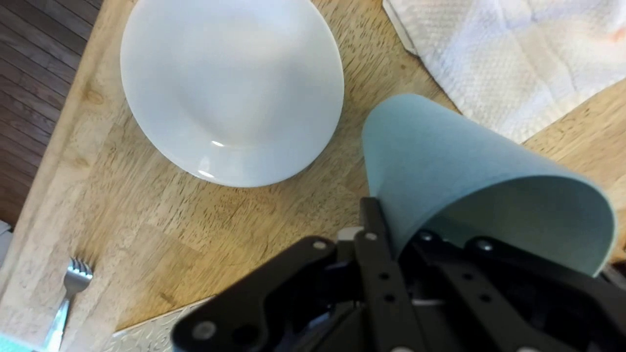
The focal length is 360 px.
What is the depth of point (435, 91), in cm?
29.0
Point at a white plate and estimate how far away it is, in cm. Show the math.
Pixel: (235, 93)
Edges: (124, 93), (344, 93)
Apparent size = 344 − 124 = 220 px
True size ≈ 17.6 cm
Depth = focal length × true size ÷ apparent size = 360 × 17.6 ÷ 220 = 28.8 cm
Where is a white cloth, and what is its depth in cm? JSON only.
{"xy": [518, 63], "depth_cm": 27.4}
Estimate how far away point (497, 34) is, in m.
0.265
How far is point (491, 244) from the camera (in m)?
0.120
